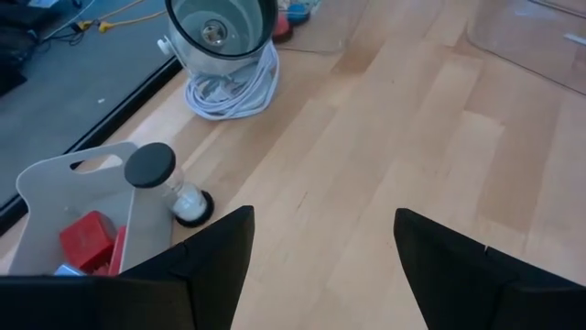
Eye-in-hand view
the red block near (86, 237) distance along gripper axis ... 17.3cm
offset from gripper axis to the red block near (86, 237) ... 23.5cm to the left, 12.2cm down
